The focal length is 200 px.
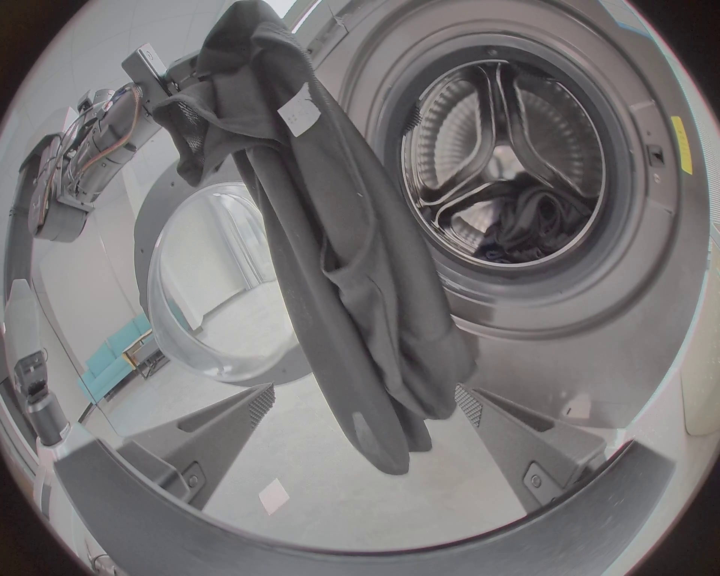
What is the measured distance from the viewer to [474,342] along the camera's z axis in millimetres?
296

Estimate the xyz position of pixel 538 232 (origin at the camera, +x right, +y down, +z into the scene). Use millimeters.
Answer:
(264, -80, 223)

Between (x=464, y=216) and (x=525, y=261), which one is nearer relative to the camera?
(x=525, y=261)

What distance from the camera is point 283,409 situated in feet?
1.914

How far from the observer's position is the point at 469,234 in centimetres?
48.8

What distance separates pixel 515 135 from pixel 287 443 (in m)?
0.958

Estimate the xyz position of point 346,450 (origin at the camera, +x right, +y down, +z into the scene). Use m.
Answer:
(-0.038, 0.408, 0.393)

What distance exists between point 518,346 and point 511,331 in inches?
1.15

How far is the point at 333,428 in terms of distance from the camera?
1.521 feet

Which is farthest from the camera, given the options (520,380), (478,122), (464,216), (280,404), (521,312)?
(280,404)

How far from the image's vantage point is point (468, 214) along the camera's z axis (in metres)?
0.461

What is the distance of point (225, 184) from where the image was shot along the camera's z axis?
0.758 feet

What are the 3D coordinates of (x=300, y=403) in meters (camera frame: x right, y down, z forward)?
(-0.208, 0.401, 0.589)

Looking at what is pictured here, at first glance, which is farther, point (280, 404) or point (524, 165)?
point (280, 404)

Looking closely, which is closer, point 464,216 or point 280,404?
point 464,216

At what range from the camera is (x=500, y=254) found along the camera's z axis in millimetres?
298

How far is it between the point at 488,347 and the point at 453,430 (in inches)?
8.96

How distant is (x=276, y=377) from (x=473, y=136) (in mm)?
658

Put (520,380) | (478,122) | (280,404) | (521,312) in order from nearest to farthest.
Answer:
(521,312) → (520,380) → (478,122) → (280,404)

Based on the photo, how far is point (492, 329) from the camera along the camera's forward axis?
0.855ft

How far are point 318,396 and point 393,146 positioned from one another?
69.7 centimetres

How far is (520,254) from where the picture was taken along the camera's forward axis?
0.835 ft

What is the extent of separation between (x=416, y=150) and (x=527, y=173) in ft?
0.982
